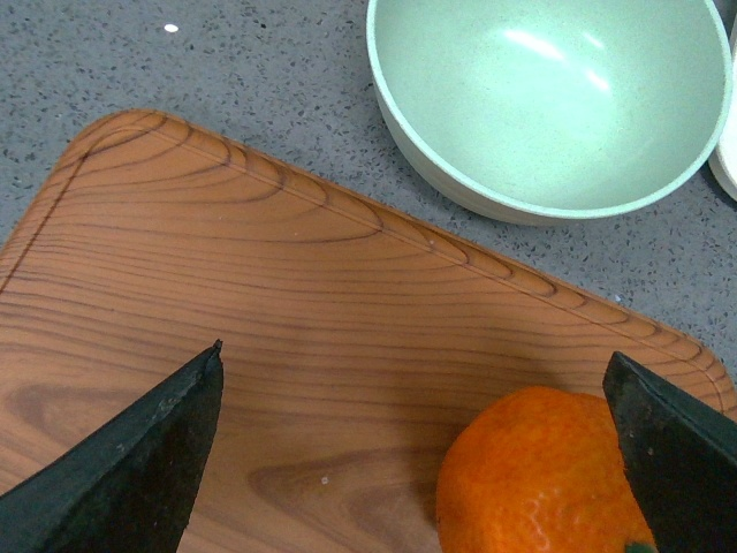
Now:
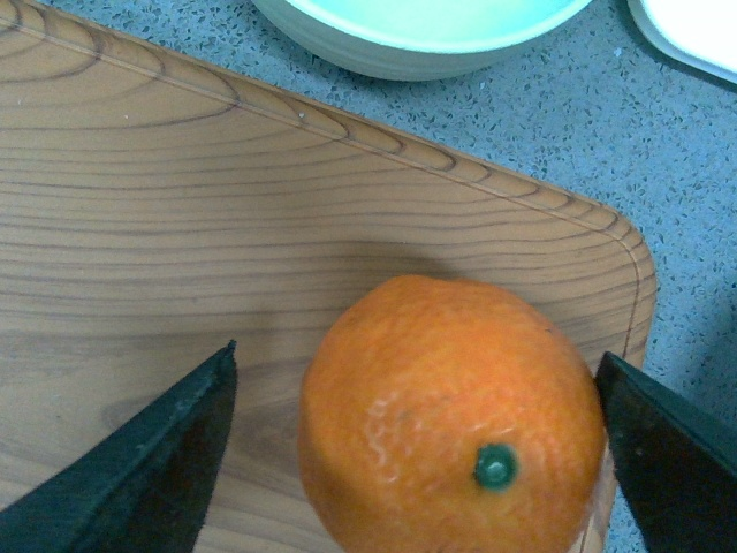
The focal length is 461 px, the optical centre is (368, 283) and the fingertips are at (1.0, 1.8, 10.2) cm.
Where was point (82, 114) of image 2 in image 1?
[263, 230]
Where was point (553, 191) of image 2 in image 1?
[642, 321]
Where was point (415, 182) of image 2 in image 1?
[521, 304]
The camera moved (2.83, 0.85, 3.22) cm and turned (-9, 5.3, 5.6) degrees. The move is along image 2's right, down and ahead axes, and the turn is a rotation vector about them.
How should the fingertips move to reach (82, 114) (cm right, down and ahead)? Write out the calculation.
Match in image 1: (263, 230)
Lens distortion: small
Without the rotation = (263, 230) rotated by (9, -5.3, -5.6) degrees = (204, 166)
Disparity in x = 204 − 82 = 122 px
Pixels from centre = 204 − 368 = -164 px
Depth = (focal length × move right − pixels from centre × move ahead) / disparity = (461 × 2.83 − (-164) × 3.22) / 122 = (1304.63 − (-528.08)) / 122 = 1832.71 / 122 = 15.0 cm
Right of the camera = (x − centre x) × depth / focal length = (82 − 368) × 15.0 / 461 = -9.3 cm
Down from the camera = (y − centre y) × depth / focal length = (114 − 283) × 15.0 / 461 = -5.5 cm
Offset = (right, down, depth) − fingertips = (-9.3, -5.5, 15.0) − (1.0, 1.8, 10.2) = (-10.3, -7.3, 4.8) cm
If I closed now, would that point be between the fingertips? no
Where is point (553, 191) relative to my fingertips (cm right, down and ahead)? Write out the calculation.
Match in image 1: (642, 321)
Lens distortion: small
Without the rotation = (642, 321) rotated by (9, -5.3, -5.6) degrees = (587, 225)
Disparity in x = 587 − 553 = 34 px
Pixels from centre = 587 − 368 = 219 px
Depth = (focal length × move right − pixels from centre × move ahead) / disparity = (461 × 2.83 − 219 × 3.22) / 34 = (1304.63 − 705.18) / 34 = 599.45 / 34 = 17.6 cm
Right of the camera = (x − centre x) × depth / focal length = (553 − 368) × 17.6 / 461 = 7.1 cm
Down from the camera = (y − centre y) × depth / focal length = (191 − 283) × 17.6 / 461 = -3.5 cm
Offset = (right, down, depth) − fingertips = (7.1, -3.5, 17.6) − (1.0, 1.8, 10.2) = (6.1, -5.3, 7.4) cm
If I closed now, would that point be between the fingertips? no
